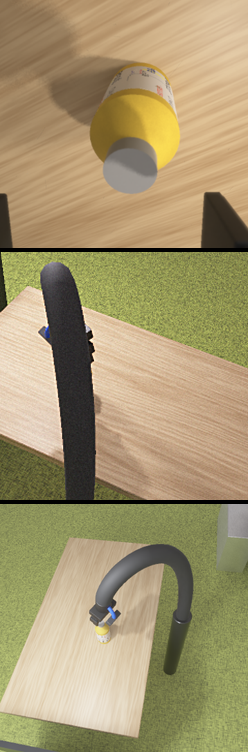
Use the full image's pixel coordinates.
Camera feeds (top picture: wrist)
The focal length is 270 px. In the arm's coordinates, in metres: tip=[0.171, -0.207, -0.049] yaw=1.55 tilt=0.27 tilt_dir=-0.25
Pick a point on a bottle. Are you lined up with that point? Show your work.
Bottle: pixel (136, 127)
Going straight down, the gripper lands at: (121, 156)
Gap right in the picture ≈ 0.007 m
Gap up in the picture ≈ 0.007 m
Picture right, in the arm's axes = (cos(yaw), sin(yaw)) = (cos(1.55), sin(1.55)) = (0.021, 1.000)
Picture up, in the arm's axes = (-sin(yaw), cos(yaw)) = (-1.000, 0.021)
Move = gap right × picture right + gap up × picture up = 0.007 × (0.021, 1.000) + 0.007 × (-1.000, 0.021) = (-0.007, 0.007) m
Goal = tip + move = (0.171, -0.207) + (-0.007, 0.007) = (0.164, -0.200) m
Distance to move = √((-0.007)² + 0.007²) = 0.010 m
Lined up (within 0.02 m)? 0.010 < 0.02, so yes
